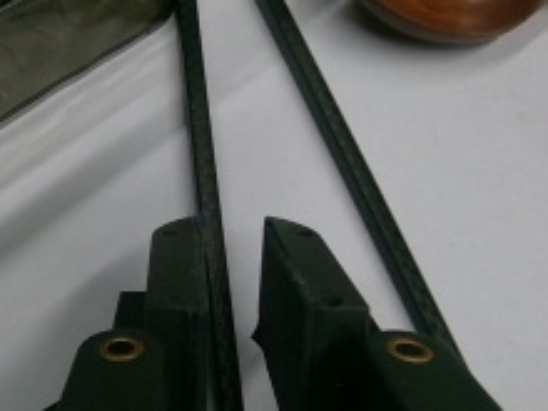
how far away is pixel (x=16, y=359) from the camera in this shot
Approximately 10.5cm
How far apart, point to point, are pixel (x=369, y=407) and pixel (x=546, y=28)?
Approximately 16.6cm
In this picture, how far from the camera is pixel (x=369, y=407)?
Approximately 6.8cm
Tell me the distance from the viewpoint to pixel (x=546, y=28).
Approximately 19.3cm
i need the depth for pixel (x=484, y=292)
Approximately 13.7cm
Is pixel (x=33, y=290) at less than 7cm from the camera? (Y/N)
N
